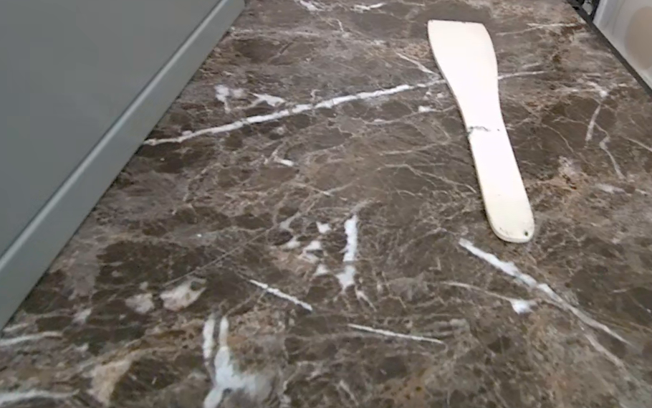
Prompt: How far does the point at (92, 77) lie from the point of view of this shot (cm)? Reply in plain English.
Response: Its depth is about 24.7 cm.

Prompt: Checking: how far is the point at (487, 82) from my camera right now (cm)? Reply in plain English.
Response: Looks like 31.7 cm.

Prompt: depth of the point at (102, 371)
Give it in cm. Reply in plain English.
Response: That's 20.6 cm.

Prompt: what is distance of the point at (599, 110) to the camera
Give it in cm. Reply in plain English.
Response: About 29.9 cm from the camera.

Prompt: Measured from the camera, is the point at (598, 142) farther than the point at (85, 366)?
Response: Yes

